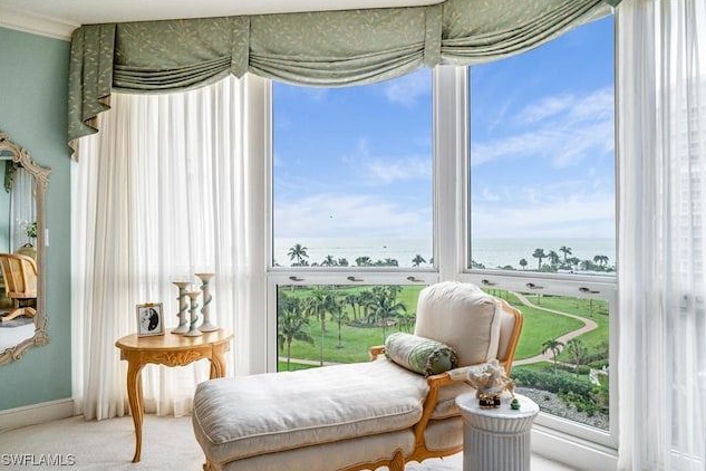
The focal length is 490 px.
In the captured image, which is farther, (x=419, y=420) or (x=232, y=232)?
(x=232, y=232)

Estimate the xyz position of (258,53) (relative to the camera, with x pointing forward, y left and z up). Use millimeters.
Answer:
(3161, 611, 1176)

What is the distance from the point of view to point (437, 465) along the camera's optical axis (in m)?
2.53

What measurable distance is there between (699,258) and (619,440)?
93cm

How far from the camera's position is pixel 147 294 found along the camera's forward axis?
3.32 meters

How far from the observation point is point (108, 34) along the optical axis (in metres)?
3.23

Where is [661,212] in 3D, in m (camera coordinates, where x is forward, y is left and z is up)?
(2.06, -1.30, 0.10)

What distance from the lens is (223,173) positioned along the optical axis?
3.28 metres

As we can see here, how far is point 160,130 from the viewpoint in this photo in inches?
131

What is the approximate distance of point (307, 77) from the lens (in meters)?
3.15

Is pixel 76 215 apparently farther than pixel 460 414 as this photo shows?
Yes

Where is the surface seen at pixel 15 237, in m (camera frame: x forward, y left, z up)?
(3.11, 2.14, -0.01)

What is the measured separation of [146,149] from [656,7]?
2990 mm

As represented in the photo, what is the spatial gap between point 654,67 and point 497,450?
1.74 metres

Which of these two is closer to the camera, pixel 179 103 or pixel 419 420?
pixel 419 420

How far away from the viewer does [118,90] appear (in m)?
3.27

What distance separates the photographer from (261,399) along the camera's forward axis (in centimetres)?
211

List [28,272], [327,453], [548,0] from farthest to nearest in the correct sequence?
[28,272], [548,0], [327,453]

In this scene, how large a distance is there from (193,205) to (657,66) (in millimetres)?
2705

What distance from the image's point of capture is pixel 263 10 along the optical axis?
122 inches

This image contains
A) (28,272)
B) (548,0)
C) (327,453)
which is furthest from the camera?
(28,272)

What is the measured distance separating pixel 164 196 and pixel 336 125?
1257 millimetres

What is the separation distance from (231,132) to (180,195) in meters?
0.55
